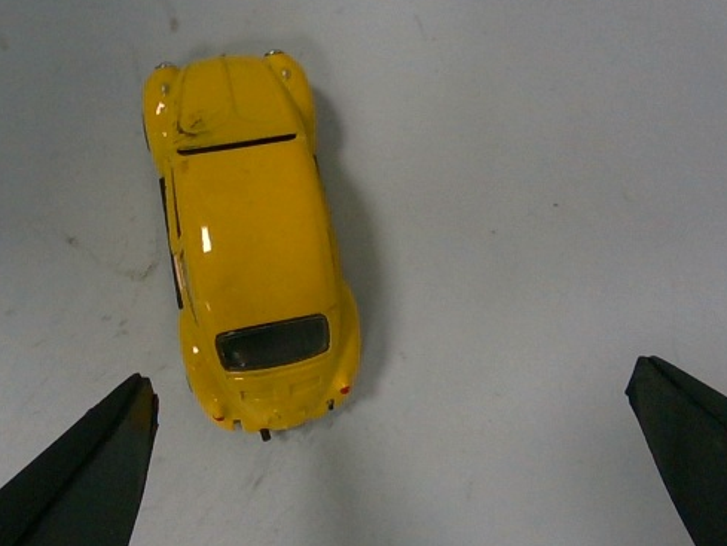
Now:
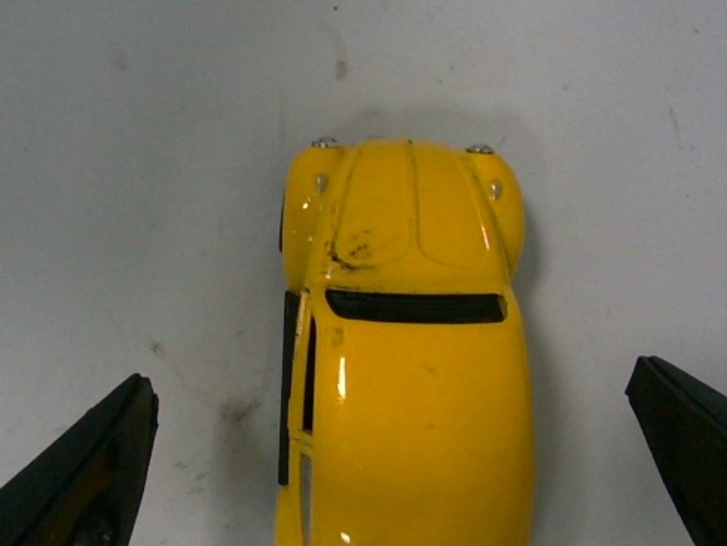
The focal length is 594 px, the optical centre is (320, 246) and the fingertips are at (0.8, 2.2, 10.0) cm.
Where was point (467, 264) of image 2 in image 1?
[271, 119]
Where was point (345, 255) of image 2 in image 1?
[187, 128]
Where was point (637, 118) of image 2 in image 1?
[392, 25]
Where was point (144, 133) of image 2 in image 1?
[32, 92]
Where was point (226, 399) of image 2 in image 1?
[132, 266]
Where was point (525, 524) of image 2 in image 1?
[334, 264]
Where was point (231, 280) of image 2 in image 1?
[119, 183]
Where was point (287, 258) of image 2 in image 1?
[154, 154]
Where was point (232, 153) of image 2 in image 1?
[103, 96]
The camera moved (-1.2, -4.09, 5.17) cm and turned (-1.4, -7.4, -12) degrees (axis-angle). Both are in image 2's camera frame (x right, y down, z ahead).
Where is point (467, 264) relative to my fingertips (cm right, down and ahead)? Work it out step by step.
Same point in image 1: (271, 119)
Lens distortion: small
Without the rotation = (271, 119) rotated by (1.4, 7.4, 12) degrees = (376, 104)
Shift in y = 104 - 264 = -160 px
Pixels from centre = 104 - 246 = -142 px
Depth = (focal length × move down - pixels from centre × move ahead) / shift = (594 × (-4.09) - (-142) × 5.17) / (-160) = (-2429.46 - (-734.14)) / (-160) = -1695.32 / (-160) = 10.6 cm
Right of the camera = (x - centre x) × depth / focal length = (467 - 320) × 10.6 / 594 = 2.6 cm
Down from the camera = (y - centre y) × depth / focal length = (264 - 246) × 10.6 / 594 = 0.3 cm
From the fingertips = (right, down, depth) - fingertips = (2.6, 0.3, 10.6) - (0.8, 2.2, 10.0) = (1.8, -1.9, 0.6) cm
Between the fingers? maybe
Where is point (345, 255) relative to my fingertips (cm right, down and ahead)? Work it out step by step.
Same point in image 1: (187, 128)
Lens distortion: small
Without the rotation = (187, 128) rotated by (1.4, 7.4, 12) degrees = (293, 98)
Shift in y = 98 - 255 = -157 px
Pixels from centre = 98 - 246 = -148 px
Depth = (focal length × move down - pixels from centre × move ahead) / shift = (594 × (-4.09) - (-148) × 5.17) / (-157) = (-2429.46 - (-765.16)) / (-157) = -1664.3 / (-157) = 10.6 cm
Right of the camera = (x - centre x) × depth / focal length = (345 - 320) × 10.6 / 594 = 0.4 cm
Down from the camera = (y - centre y) × depth / focal length = (255 - 246) × 10.6 / 594 = 0.2 cm
From the fingertips = (right, down, depth) - fingertips = (0.4, 0.2, 10.6) - (0.8, 2.2, 10.0) = (-0.4, -2.0, 0.6) cm
Between the fingers? no
